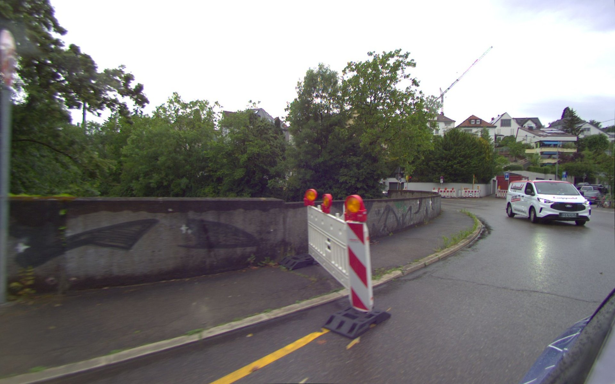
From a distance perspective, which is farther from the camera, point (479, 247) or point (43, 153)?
point (43, 153)

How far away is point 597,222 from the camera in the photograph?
46.7 feet

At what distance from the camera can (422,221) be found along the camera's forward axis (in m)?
11.7

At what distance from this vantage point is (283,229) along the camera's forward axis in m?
5.84

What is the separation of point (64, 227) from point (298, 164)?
2799cm

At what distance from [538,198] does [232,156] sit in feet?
99.5

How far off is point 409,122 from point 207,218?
75.4 feet

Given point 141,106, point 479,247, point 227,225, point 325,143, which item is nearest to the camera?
point 227,225

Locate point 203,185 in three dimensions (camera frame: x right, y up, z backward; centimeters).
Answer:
(-1325, 36, -4213)

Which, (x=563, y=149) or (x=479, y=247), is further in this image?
(x=563, y=149)

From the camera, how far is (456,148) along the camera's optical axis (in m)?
43.4

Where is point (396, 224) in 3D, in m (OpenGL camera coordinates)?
(2.77, -1.04, -9.43)

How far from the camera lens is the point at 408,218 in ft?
33.7

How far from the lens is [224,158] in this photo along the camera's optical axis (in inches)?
1687

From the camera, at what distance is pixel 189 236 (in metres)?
4.90

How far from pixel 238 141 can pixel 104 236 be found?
3373 cm

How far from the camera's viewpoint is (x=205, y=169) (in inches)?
1661

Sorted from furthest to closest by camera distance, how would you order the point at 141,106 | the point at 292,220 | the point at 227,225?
the point at 141,106 → the point at 292,220 → the point at 227,225

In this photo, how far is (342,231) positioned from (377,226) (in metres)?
1.61

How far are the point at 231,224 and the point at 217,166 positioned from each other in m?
33.4

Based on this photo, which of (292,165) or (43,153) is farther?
(292,165)

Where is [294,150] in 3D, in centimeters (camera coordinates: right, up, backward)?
(-85, 362, -3147)

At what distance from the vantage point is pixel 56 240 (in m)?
4.18
